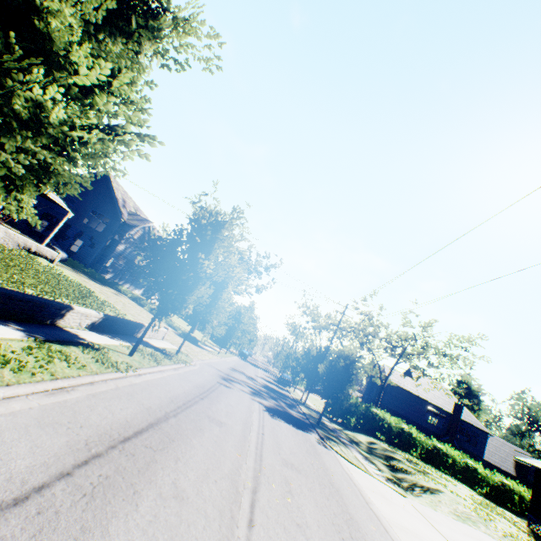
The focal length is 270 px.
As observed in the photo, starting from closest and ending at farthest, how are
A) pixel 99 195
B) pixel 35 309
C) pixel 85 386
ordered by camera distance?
pixel 85 386 → pixel 35 309 → pixel 99 195

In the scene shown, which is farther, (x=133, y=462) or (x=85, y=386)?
(x=85, y=386)

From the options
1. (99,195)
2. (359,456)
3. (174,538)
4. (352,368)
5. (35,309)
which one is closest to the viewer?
(174,538)

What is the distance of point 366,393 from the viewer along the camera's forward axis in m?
43.3

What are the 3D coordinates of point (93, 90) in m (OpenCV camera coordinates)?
(-2.48, -2.52, 3.79)

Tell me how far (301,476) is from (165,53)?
425 inches

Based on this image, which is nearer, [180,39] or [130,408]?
[180,39]

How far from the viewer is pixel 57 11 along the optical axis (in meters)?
3.03

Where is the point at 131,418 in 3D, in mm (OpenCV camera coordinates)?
(-3123, 3331, 6074)

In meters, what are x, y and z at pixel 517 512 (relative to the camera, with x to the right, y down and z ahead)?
(24.65, 24.15, 26.97)

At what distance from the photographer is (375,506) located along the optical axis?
352 inches

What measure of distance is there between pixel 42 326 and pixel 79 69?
833cm

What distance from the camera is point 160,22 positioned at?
13.7 feet

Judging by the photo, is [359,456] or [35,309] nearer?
[35,309]

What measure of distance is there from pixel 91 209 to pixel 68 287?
1892 cm

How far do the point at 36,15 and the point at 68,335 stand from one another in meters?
9.00

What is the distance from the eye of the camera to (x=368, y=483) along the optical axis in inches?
445

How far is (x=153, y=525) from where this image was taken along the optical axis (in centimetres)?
357

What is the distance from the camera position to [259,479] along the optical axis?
645 cm

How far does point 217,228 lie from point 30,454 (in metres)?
9.48

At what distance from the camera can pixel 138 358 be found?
10.9m

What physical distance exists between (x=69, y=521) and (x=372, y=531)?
291 inches

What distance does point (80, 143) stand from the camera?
161 inches
